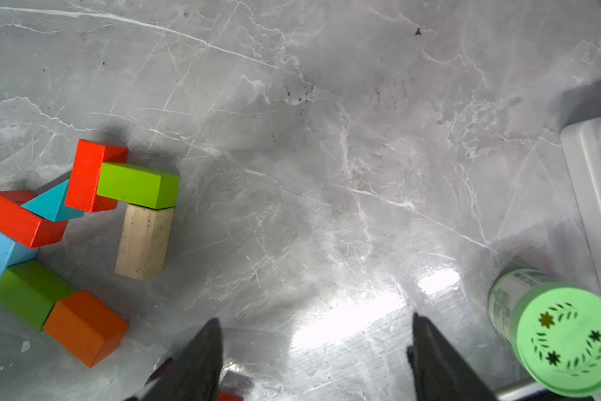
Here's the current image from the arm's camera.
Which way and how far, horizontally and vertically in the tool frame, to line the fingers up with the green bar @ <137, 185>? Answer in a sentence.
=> The alignment correction needed for the green bar @ <137, 185> in the gripper frame is 0.154 metres to the left and 0.045 metres down.
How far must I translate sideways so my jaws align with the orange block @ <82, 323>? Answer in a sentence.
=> To line the gripper up with the orange block @ <82, 323>, it needs to move 0.211 metres to the left.
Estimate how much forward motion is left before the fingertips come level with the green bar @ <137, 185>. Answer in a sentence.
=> In the gripper's forward direction, the gap from the tips to the green bar @ <137, 185> measures 0.170 metres.
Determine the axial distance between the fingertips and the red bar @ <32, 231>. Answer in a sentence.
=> The red bar @ <32, 231> lies ahead of the gripper tips, along the gripper axis, by 0.164 metres.
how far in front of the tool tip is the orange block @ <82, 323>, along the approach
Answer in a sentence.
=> Along where the gripper points, the separation between its tips and the orange block @ <82, 323> is 0.123 metres.
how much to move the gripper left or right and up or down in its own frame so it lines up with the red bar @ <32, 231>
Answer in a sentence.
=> The in-plane displacement from the gripper axis to the red bar @ <32, 231> amounts to 0.265 metres to the left and 0.089 metres down.
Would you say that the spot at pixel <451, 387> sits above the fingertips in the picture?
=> No.
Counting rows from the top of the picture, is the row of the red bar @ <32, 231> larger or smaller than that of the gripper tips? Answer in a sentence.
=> The row number is smaller for the red bar @ <32, 231>.
